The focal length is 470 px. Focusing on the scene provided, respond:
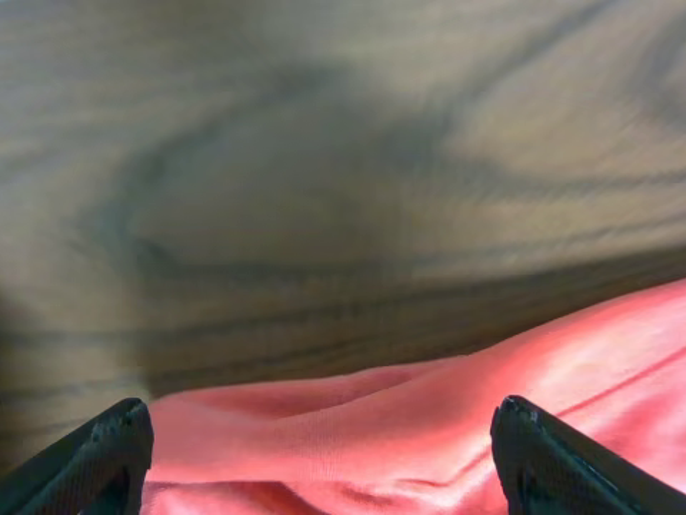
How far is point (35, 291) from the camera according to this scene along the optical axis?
0.507ft

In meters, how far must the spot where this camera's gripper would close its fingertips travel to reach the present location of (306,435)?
0.06

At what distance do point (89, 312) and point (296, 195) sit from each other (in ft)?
0.27

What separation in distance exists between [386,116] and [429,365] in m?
0.09

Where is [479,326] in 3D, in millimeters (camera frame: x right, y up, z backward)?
(47, -24, -161)

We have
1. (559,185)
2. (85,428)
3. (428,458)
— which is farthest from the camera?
(559,185)

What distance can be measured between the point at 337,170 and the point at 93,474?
0.12 m

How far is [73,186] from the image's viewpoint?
16.0cm

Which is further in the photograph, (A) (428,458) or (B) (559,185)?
(B) (559,185)

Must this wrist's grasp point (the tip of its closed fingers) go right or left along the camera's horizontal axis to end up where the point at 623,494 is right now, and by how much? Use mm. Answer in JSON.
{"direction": "right", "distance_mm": 40}

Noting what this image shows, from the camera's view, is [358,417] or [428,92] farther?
[428,92]

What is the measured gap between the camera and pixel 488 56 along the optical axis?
0.568ft

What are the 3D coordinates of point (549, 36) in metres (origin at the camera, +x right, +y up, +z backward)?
(0.077, 0.083, -0.175)

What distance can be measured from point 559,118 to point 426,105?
0.05 meters

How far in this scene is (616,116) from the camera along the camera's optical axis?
0.17 m

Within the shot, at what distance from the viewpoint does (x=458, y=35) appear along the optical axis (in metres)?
0.17

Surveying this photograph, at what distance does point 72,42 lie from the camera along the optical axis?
0.545 feet

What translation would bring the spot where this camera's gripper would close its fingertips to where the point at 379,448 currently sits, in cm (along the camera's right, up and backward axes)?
(1.6, -2.6, -5.0)

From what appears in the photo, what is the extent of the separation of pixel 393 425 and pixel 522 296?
63 mm

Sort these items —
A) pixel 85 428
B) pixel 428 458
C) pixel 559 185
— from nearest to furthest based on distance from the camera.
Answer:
pixel 85 428 → pixel 428 458 → pixel 559 185

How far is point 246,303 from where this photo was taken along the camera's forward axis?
0.16 m

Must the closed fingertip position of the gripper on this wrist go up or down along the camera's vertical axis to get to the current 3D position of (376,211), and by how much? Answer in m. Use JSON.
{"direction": "up", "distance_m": 0.050}

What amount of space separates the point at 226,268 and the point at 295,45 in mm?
86

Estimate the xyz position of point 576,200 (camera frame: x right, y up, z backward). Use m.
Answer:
(0.083, 0.020, -0.168)

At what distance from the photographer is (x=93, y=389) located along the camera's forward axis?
15.2 cm

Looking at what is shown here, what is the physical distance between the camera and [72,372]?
15.2 cm

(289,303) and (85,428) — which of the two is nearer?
(85,428)
